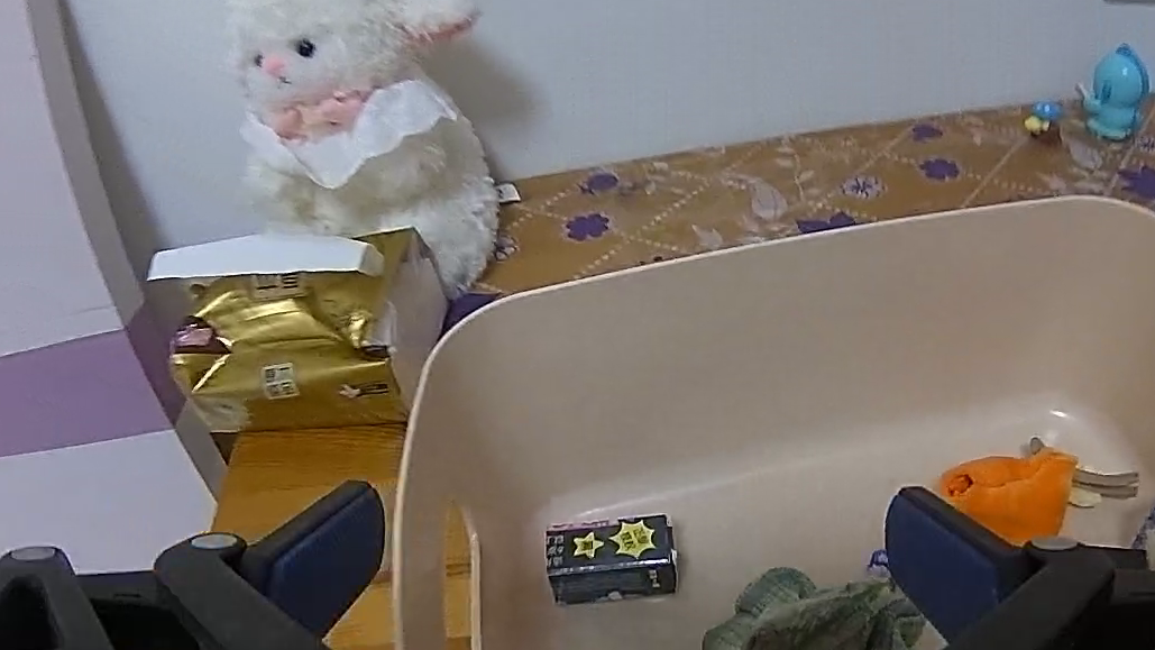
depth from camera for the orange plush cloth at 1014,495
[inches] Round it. 12 inches
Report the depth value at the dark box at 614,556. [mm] 321 millimetres
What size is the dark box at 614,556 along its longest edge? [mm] 51 millimetres
